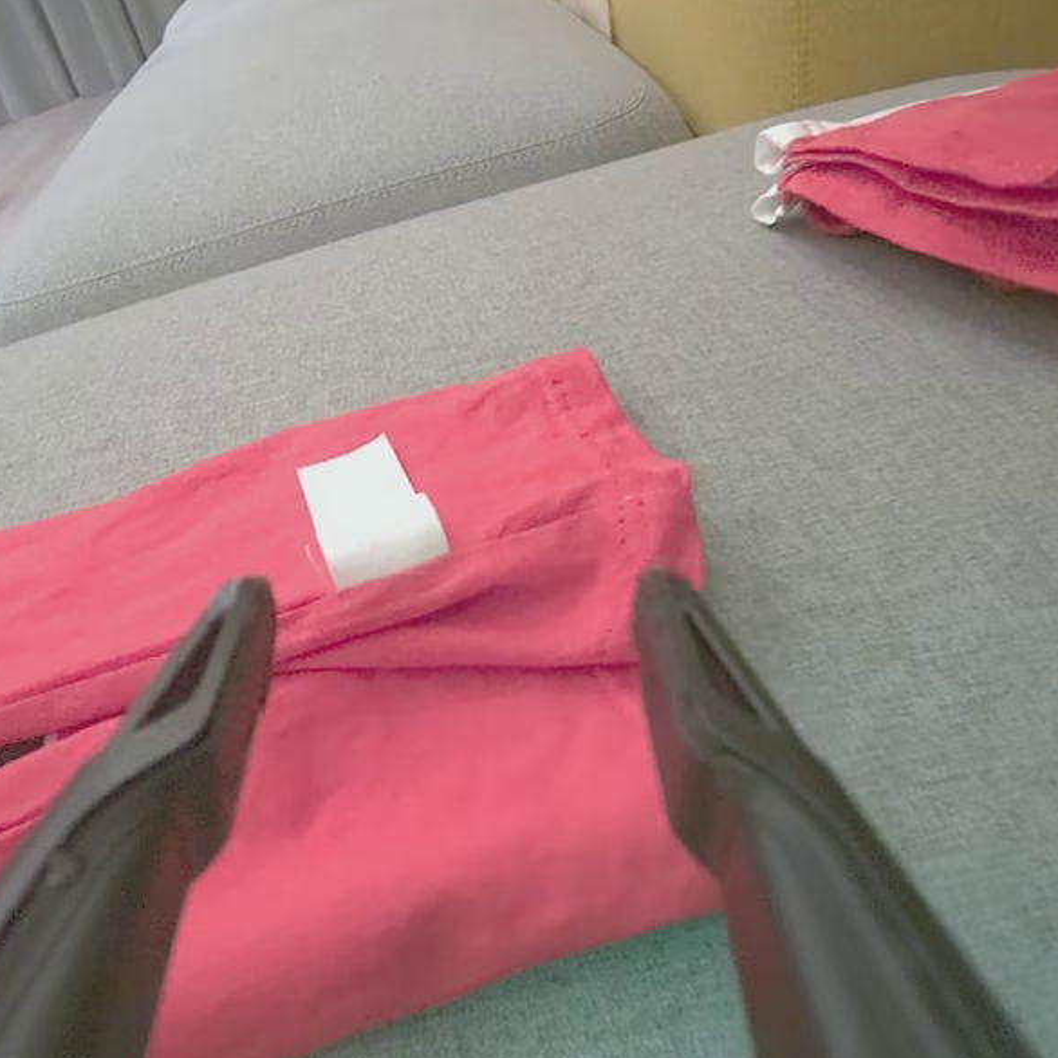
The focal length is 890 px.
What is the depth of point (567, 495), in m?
0.189
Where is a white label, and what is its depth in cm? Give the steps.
Pixel: (371, 513)
Edges: (316, 537), (419, 492)
Span in the image = √((419 − 316)² + (537 − 492)²) = 112 px
True span ≈ 2.5 cm
Depth = focal length × true span ÷ span in the image = 890 × 2.5 ÷ 112 = 19.9 cm
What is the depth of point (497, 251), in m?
0.351
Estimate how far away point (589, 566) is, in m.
0.182
